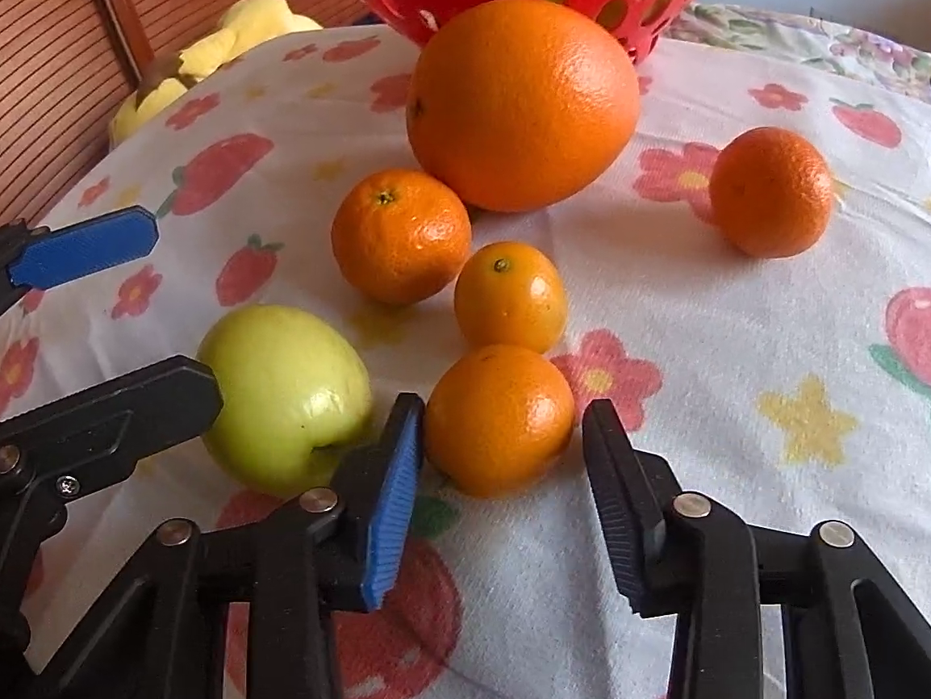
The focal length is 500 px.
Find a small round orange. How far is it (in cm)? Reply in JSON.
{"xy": [500, 412], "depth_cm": 10.5}
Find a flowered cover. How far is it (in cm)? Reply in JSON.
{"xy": [872, 59], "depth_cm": 83.7}
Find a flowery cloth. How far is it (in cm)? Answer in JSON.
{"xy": [908, 379], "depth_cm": 12.3}
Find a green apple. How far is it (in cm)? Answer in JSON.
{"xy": [294, 383], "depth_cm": 10.5}
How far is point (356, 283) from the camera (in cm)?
15.6
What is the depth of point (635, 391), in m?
0.14
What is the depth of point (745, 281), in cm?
16.0
